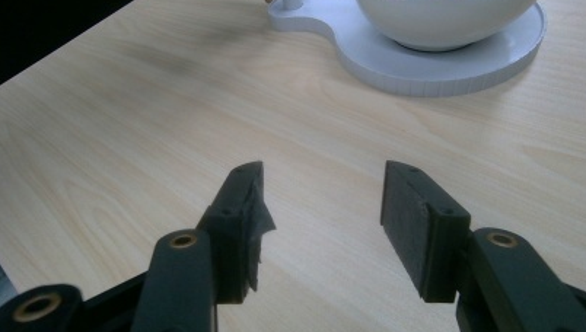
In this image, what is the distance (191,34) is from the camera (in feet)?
1.211

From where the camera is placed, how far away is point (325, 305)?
16.5cm

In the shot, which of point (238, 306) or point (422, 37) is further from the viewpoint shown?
point (422, 37)

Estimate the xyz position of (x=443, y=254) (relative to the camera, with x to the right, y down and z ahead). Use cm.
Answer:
(3.5, 2.0, 7.3)

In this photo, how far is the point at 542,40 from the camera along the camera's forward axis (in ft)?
0.816

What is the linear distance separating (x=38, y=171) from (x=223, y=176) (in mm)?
179

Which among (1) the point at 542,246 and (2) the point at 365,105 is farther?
(2) the point at 365,105

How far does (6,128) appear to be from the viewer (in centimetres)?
32.8

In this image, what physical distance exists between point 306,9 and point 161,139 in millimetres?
195

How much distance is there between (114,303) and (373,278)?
0.134m

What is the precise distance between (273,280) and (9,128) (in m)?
0.334

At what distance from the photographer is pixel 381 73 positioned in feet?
0.796

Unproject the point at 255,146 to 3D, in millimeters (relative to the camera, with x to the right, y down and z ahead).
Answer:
(-28, -15, 243)

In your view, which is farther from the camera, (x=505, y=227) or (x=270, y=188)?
(x=270, y=188)

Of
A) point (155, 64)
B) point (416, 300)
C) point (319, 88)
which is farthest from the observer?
point (155, 64)

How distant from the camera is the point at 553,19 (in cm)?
26.0

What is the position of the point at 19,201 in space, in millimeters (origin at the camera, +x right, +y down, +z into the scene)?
(-223, 29, 259)

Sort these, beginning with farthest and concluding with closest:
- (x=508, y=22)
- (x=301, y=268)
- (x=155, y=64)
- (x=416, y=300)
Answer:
1. (x=155, y=64)
2. (x=508, y=22)
3. (x=301, y=268)
4. (x=416, y=300)

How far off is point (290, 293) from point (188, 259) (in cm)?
12.2

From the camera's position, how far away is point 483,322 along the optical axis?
0.063 m

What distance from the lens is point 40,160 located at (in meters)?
0.286

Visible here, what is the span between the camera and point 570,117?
20.1 centimetres

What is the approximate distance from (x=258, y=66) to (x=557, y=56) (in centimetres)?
24.3
